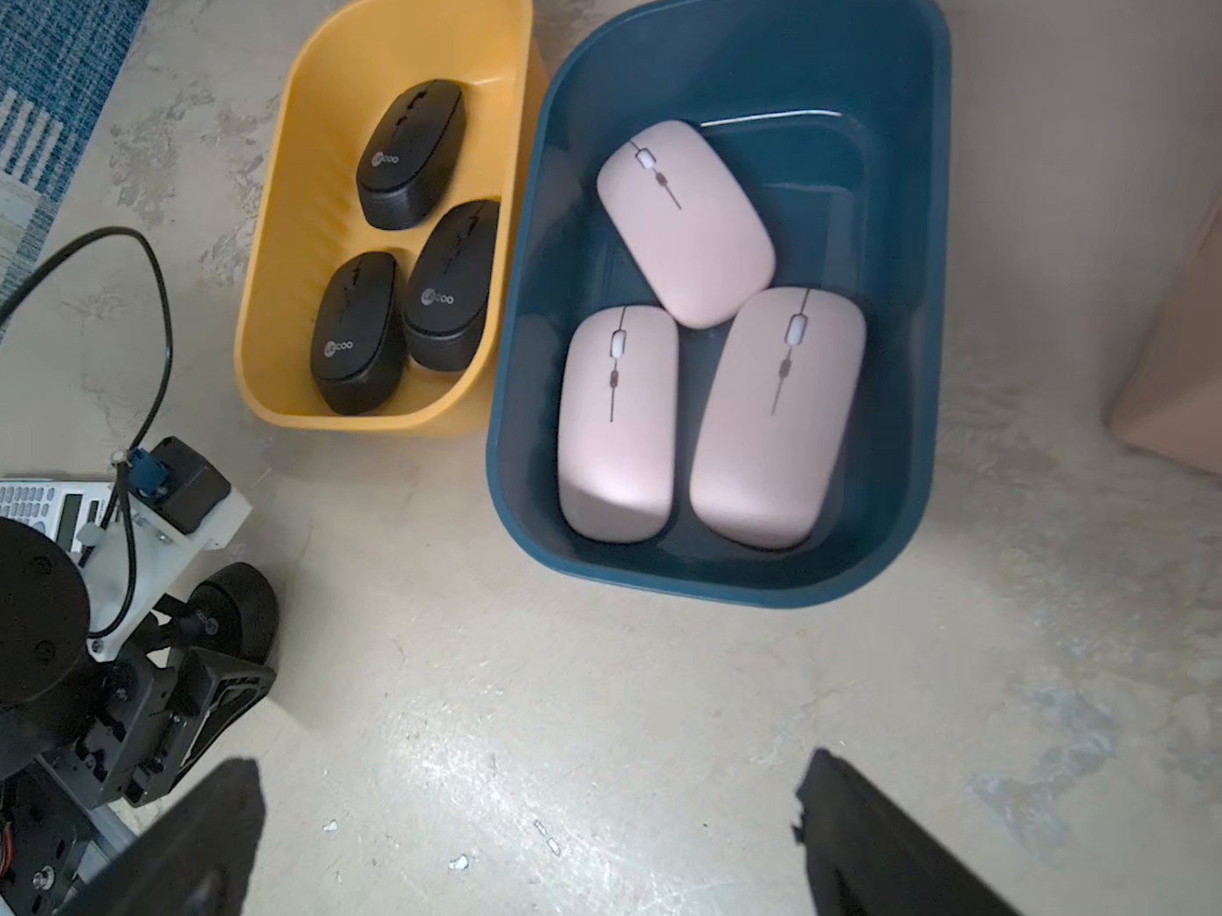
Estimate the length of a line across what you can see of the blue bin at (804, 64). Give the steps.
Real span ≈ 16.8 cm
Edges: (513, 261), (942, 296)
Apparent span = √((942 − 513)² + (296 − 261)²) = 430 px
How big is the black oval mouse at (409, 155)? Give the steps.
Real span ≈ 9.3 cm
Edges: (386, 229), (434, 81)
Apparent span = √((434 − 386)² + (229 − 81)²) = 156 px
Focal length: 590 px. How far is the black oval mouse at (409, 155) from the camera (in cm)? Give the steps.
Depth = focal length × real span / apparent span = 590 × 9.3 / 156 = 35.2 cm
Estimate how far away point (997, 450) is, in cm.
24.4
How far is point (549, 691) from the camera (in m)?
0.294
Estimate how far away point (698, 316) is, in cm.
28.4
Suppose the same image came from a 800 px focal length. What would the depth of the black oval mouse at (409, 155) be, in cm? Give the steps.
Depth = focal length × real span / apparent span = 800 × 9.3 / 156 = 47.7 cm
